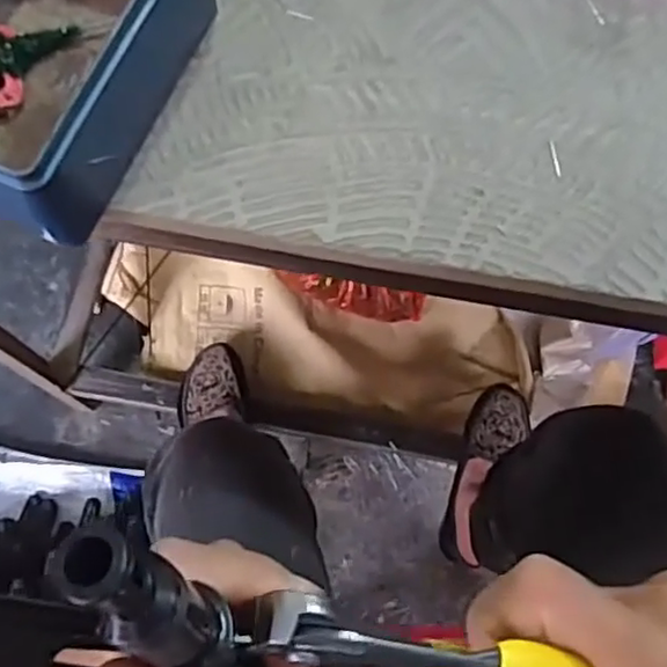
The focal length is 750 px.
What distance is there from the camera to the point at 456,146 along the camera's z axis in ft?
1.140

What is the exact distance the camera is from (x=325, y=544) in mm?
1066

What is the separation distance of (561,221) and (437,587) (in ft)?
2.714

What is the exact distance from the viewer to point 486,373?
1078 mm

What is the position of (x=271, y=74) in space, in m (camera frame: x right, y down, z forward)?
(-0.030, -0.122, 0.356)

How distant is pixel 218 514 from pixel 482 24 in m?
0.322

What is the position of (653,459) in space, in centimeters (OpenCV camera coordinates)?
(22.3, 8.8, 52.1)

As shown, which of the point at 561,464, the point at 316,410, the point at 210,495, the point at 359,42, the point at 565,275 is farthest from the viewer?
the point at 316,410

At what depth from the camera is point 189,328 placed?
1037mm

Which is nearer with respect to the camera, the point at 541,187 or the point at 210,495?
the point at 541,187

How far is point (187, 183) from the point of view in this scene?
33.6 cm

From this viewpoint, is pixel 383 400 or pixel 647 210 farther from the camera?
pixel 383 400

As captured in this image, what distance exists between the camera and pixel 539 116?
35.5 centimetres

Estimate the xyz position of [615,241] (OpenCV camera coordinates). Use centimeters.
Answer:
(12.6, -4.1, 33.5)

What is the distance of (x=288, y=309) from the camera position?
100.3cm

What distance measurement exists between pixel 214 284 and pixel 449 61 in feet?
2.326

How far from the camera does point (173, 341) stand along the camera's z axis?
1.038 meters

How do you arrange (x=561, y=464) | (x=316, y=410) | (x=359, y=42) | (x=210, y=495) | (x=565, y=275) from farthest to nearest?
(x=316, y=410) → (x=561, y=464) → (x=210, y=495) → (x=359, y=42) → (x=565, y=275)

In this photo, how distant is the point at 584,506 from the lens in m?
0.553

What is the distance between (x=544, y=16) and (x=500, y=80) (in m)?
0.045

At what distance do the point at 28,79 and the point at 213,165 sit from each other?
0.313 ft

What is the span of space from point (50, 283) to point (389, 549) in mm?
670

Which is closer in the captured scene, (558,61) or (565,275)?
(565,275)
